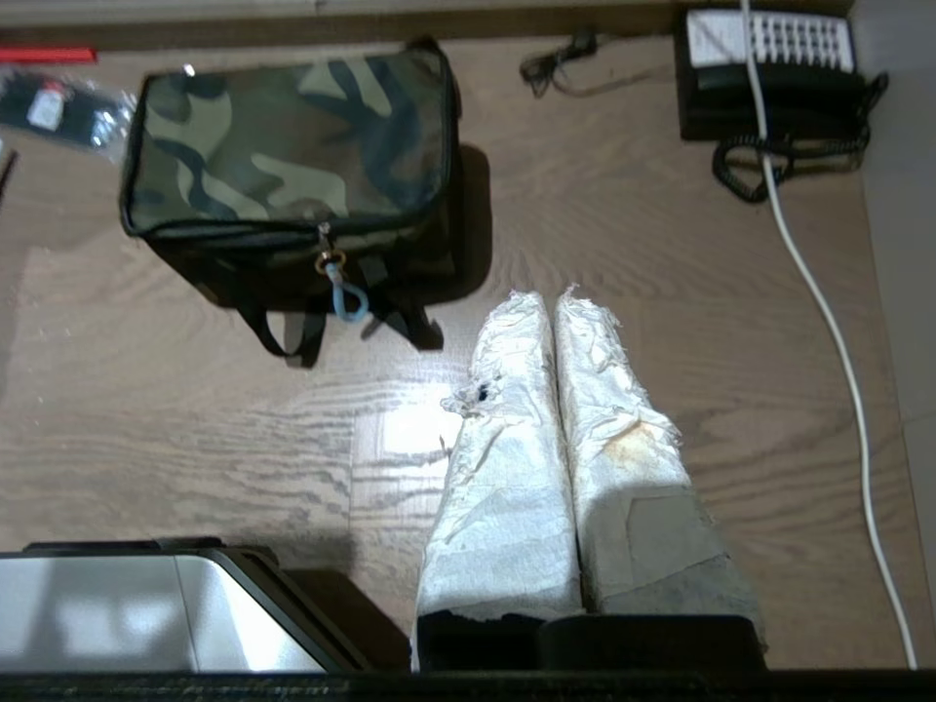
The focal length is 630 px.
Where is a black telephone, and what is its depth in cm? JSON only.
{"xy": [815, 89], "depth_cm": 70.6}
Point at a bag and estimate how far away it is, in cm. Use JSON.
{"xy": [291, 191], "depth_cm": 58.3}
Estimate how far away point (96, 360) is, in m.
0.74
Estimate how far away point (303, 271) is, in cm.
62.9
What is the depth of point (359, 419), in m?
0.71
